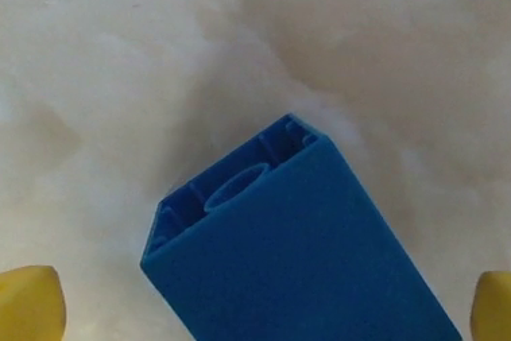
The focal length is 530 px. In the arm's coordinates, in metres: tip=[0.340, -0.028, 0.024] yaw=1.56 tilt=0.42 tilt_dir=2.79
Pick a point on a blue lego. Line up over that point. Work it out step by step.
Blue lego: pixel (293, 295)
Spot straight below the gripper: (267, 296)
Offset right in the picture ≈ 0.001 m
Offset up in the picture ≈ 0.008 m
Picture right, in the arm's axes = (cos(yaw), sin(yaw)) = (cos(1.56), sin(1.56)) = (0.011, 1.000)
Picture up, in the arm's axes = (-sin(yaw), cos(yaw)) = (-1.000, 0.011)
Move = offset right × picture right + offset up × picture up = 0.001 × (0.011, 1.000) + 0.008 × (-1.000, 0.011) = (-0.008, 0.001) m
Target = tip + move = (0.340, -0.028) + (-0.008, 0.001) = (0.332, -0.027) m
Distance to move = √((-0.008)² + 0.001²) = 0.008 m
Already lined up (within 0.02 m)? 0.008 < 0.02, so yes
